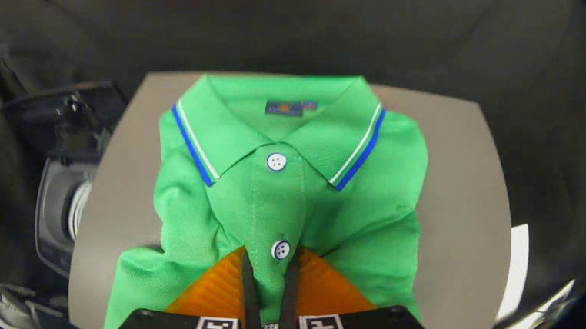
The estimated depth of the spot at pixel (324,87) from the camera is 25.1 centimeters.
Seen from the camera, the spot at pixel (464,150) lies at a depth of 25.6 centimeters.
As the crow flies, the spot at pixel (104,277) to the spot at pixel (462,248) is 34.8 centimeters.
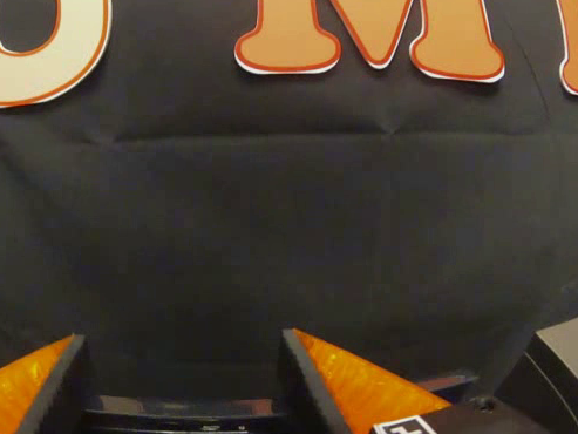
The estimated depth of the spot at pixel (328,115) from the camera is 42.5 centimeters.
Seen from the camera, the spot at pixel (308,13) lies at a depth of 37.9 centimeters.
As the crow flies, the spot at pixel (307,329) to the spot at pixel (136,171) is 33.7 centimeters.
